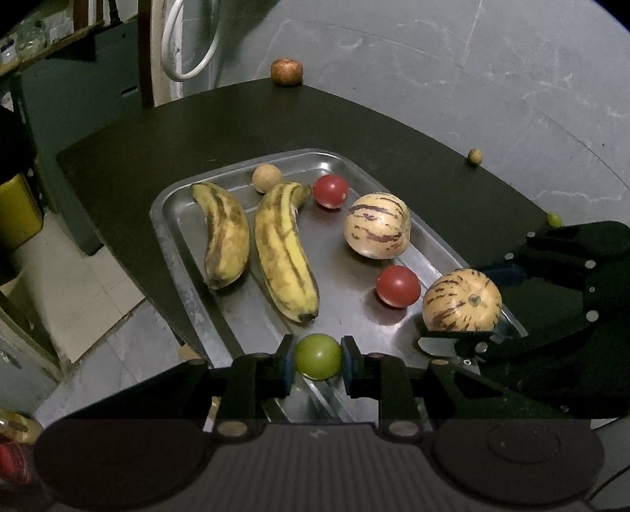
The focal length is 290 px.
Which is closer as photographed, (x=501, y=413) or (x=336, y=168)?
(x=501, y=413)

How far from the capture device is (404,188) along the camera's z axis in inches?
12.20

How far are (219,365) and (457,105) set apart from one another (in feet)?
1.609

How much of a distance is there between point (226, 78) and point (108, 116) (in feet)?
1.767

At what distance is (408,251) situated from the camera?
245 mm

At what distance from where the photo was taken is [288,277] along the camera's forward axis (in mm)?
168

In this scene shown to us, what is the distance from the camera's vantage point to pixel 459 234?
27.9 cm

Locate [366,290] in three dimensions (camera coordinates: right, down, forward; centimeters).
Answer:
(3.5, 1.4, 21.2)

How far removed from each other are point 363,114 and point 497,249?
0.321m

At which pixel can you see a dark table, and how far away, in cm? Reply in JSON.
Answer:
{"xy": [394, 130], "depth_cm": 42.3}

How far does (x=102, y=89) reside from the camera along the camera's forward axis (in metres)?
0.639

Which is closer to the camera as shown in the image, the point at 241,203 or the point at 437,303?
the point at 437,303

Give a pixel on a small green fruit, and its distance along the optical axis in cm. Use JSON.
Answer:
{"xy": [318, 357], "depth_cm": 14.3}

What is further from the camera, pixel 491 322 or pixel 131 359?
pixel 131 359

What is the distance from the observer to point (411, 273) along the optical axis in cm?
19.3

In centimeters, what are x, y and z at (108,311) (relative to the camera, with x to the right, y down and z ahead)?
(-78.4, 14.6, 86.6)

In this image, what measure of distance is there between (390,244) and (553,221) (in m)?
0.353

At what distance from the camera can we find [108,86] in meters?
0.651

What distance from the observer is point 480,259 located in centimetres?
26.2
